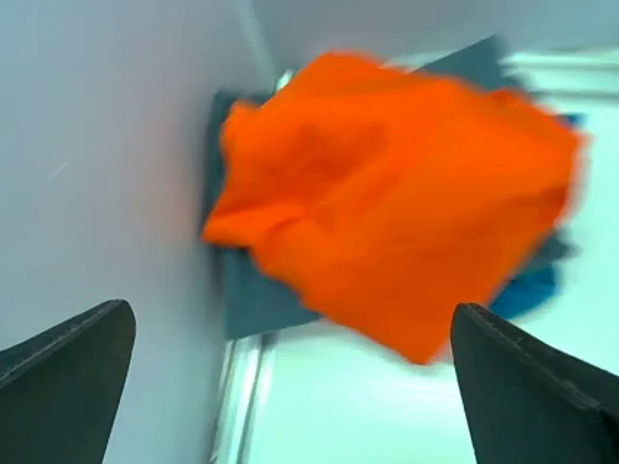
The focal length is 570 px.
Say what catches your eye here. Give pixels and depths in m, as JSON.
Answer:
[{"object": "metal rail", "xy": [229, 458], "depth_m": 0.485}, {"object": "orange shirt", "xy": [392, 202], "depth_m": 0.353}, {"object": "teal cloth", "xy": [261, 290], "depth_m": 0.448}]

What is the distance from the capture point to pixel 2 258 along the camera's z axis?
27.6cm

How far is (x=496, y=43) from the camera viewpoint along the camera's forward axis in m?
0.455

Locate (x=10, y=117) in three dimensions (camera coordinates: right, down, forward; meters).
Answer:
(-0.143, -0.055, 0.274)

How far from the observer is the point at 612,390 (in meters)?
0.087

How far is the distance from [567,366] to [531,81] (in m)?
0.475

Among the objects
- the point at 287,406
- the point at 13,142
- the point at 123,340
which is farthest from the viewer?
the point at 287,406

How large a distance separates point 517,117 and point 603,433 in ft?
0.995

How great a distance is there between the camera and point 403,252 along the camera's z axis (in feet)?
1.160

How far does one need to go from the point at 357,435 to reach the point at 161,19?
0.347m

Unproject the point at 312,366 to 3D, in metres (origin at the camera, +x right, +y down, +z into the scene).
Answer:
(0.003, 0.114, 0.483)

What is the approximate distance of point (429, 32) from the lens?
519mm

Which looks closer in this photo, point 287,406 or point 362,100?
point 362,100

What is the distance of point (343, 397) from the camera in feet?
1.541

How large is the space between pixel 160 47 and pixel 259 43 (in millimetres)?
180

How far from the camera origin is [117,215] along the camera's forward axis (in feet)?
1.206

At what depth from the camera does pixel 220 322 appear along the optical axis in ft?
1.701

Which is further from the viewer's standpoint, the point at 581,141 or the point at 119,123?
the point at 119,123
